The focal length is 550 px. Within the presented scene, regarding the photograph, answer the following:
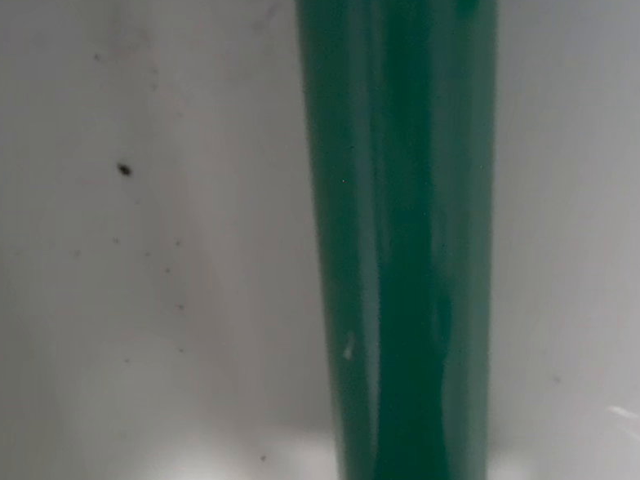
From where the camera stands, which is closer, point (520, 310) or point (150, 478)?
point (520, 310)

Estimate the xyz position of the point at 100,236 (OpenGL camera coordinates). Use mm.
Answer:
(-36, 0, -101)

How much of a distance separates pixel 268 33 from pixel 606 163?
5.1 cm

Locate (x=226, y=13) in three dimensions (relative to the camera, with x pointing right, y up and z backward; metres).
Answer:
(-0.012, 0.029, -0.085)

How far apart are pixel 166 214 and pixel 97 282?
0.019 metres

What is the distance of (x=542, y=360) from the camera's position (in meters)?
0.084

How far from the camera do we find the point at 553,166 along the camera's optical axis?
7.7cm

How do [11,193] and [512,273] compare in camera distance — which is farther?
[11,193]

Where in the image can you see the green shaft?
(401,183)

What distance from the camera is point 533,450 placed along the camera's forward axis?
3.45 inches

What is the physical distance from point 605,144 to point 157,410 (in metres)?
0.089

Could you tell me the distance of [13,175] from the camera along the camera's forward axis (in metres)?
0.102

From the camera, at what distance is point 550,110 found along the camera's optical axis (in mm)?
75

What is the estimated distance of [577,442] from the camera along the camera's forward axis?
0.085 metres

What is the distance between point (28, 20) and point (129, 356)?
0.170 feet

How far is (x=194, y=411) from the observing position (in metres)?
0.106

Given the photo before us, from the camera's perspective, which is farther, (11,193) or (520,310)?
(11,193)

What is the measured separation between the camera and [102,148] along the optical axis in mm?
96
